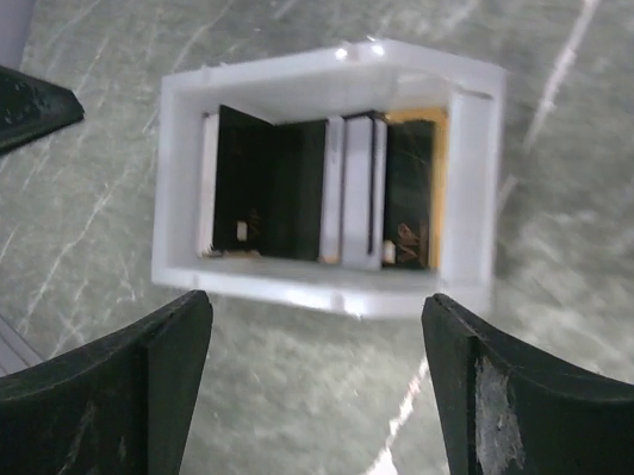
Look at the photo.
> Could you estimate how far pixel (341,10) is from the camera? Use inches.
11.9 inches
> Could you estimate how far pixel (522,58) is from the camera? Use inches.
9.6 inches
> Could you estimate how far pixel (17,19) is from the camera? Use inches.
19.6 inches
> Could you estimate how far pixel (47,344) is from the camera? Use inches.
18.5 inches
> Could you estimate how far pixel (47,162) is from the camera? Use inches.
18.6 inches
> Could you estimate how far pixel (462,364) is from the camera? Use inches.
4.0 inches
